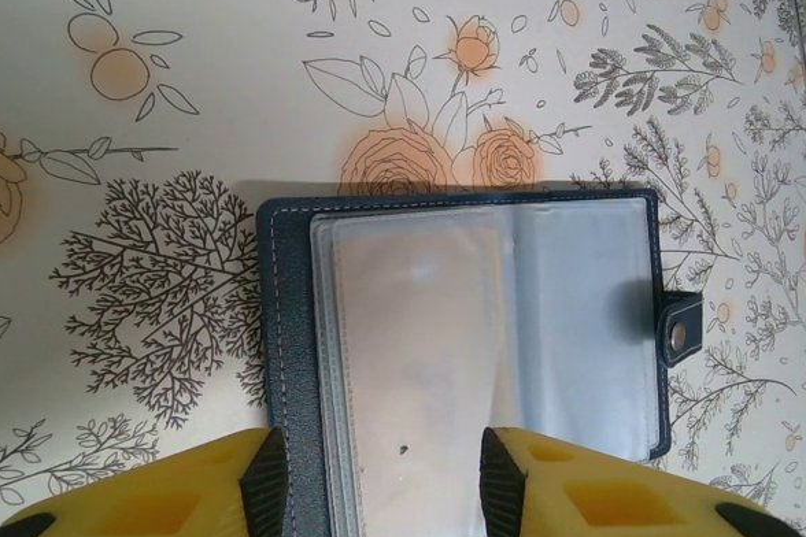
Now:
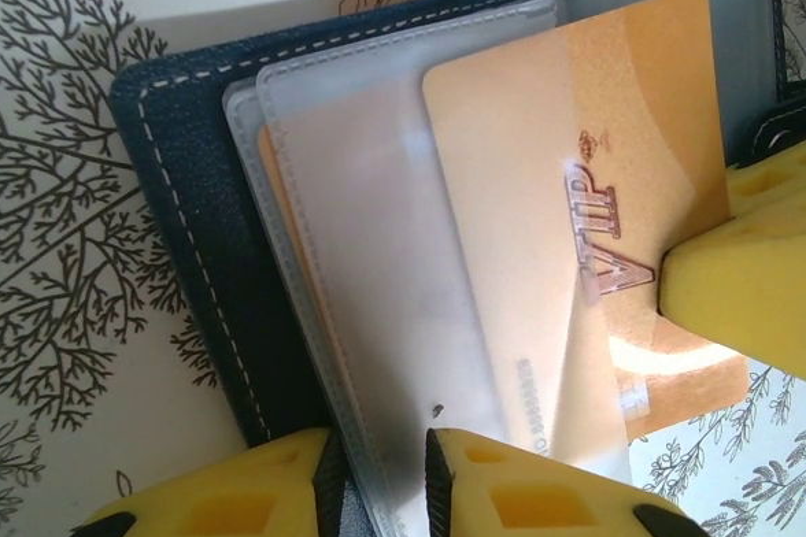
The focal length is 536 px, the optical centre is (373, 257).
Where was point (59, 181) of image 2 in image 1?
[182, 279]
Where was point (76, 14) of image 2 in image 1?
[198, 189]
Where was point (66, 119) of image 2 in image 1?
[189, 245]
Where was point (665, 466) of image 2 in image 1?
hidden
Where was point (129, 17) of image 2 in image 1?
[225, 188]
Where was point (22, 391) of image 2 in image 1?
[151, 402]
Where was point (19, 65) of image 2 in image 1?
[168, 216]
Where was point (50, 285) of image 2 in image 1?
[172, 339]
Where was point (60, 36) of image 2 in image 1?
[190, 201]
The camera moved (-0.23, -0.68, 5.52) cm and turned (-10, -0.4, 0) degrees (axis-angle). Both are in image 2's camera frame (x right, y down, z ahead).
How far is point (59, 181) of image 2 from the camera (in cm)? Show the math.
Same point in image 1: (182, 279)
Lens distortion: small
Corrected for the turn = (182, 279) rotated by (10, 0.4, 0) degrees = (185, 185)
Shift in x = 185 - 59 = 126 px
Pixels from centre = 185 - 373 = -188 px
Depth = (focal length × move right - pixels from centre × move ahead) / shift = (536 × (-0.23) - (-188) × 5.52) / 126 = (-123.28 - (-1037.76)) / 126 = 914.48 / 126 = 7.3 cm
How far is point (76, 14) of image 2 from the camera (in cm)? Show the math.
Same point in image 1: (198, 189)
Lens distortion: small
Corrected for the turn = (198, 189) rotated by (10, 0.4, 0) degrees = (195, 91)
Shift in x = 195 - 76 = 119 px
Pixels from centre = 195 - 373 = -178 px
Depth = (focal length × move right - pixels from centre × move ahead) / shift = (536 × (-0.23) - (-178) × 5.52) / 119 = (-123.28 - (-982.56)) / 119 = 859.28 / 119 = 7.2 cm
